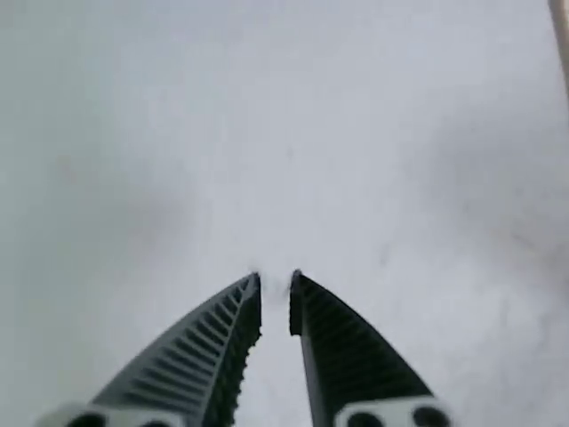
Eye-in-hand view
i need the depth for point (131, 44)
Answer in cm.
28.2 cm
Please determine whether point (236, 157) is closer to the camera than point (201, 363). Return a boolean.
false
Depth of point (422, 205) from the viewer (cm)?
24.3 cm
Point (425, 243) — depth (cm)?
24.0 cm
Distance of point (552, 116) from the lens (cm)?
23.6 cm
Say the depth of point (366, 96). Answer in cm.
25.3 cm
